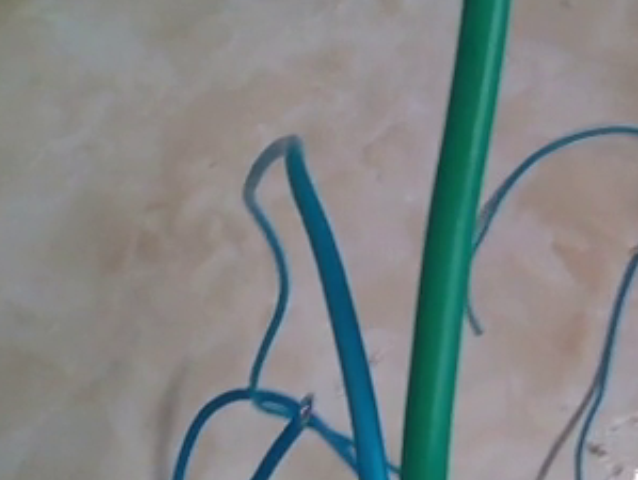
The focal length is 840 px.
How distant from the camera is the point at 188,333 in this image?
22.8cm

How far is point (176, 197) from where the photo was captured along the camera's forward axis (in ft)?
0.793

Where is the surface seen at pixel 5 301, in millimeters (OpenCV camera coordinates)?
(-79, 16, 226)

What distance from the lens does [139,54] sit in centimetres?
25.6

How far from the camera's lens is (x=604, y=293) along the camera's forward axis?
0.248m

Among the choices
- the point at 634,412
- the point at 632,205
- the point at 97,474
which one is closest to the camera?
the point at 97,474

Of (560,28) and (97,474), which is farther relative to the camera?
(560,28)

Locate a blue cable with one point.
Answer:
(344, 333)

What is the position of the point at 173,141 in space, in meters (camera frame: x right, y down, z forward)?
(-0.041, -0.028, 0.248)

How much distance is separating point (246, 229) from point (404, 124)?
6.0cm

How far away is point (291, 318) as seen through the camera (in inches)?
9.17

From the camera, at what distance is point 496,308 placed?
0.241 metres

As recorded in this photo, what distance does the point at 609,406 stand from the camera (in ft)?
0.770

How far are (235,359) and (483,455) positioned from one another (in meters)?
0.072

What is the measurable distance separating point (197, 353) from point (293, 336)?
2.6 cm

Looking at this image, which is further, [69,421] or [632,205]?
[632,205]

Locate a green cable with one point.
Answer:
[470, 141]

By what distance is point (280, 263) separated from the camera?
0.238 metres

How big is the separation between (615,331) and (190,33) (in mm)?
157
